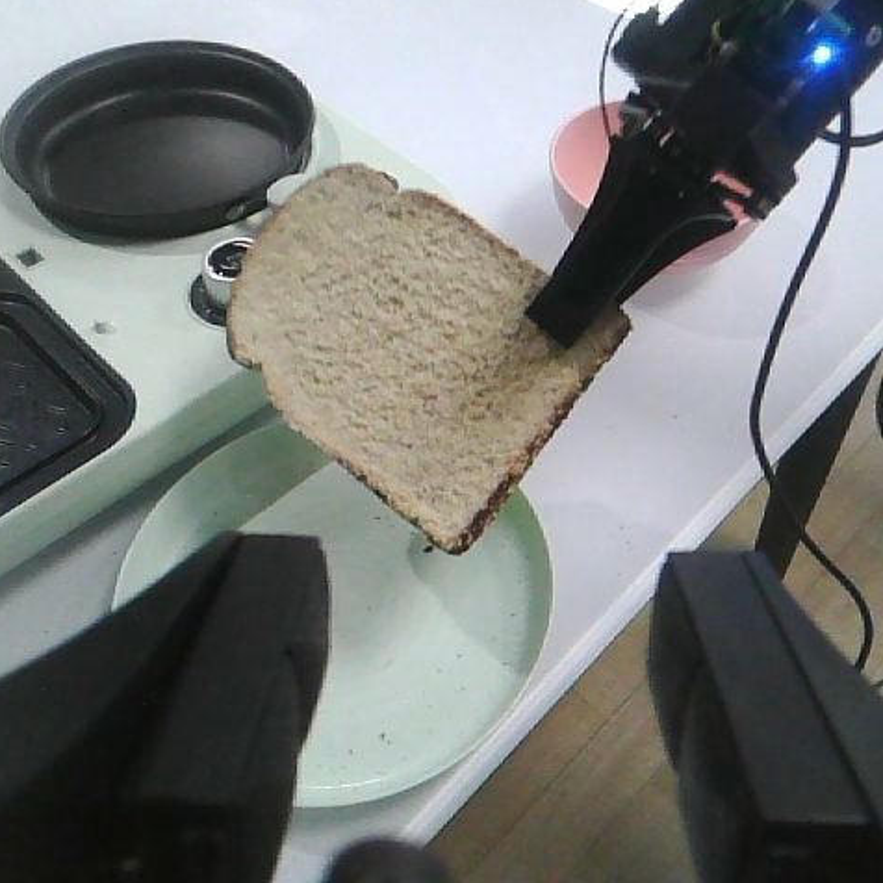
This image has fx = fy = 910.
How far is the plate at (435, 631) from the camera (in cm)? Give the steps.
Real span ≈ 17.9 cm
Opposite edges: (226, 445), (485, 734)
Span in the image = √((485 - 226)² + (734 - 445)²) = 388 px
Distance from the camera = focal length · real span / span in the image = 910 · 17.9 / 388 = 42.0 cm
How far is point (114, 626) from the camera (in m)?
0.087
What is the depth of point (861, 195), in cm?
61.8
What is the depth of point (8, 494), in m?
0.368
